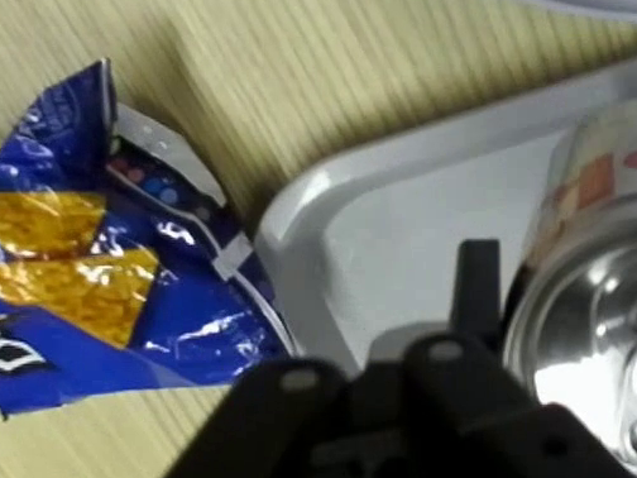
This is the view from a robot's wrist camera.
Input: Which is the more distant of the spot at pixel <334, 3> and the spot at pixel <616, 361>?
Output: the spot at pixel <334, 3>
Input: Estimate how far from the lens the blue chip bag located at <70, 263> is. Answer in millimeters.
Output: 294mm
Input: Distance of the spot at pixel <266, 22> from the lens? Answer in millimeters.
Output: 303mm
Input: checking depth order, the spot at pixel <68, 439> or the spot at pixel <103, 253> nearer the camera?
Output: the spot at pixel <103, 253>
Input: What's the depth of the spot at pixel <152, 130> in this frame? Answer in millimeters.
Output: 316mm
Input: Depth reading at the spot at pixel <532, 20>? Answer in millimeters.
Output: 280mm
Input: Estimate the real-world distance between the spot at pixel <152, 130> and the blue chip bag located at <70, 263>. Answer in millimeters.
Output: 52mm
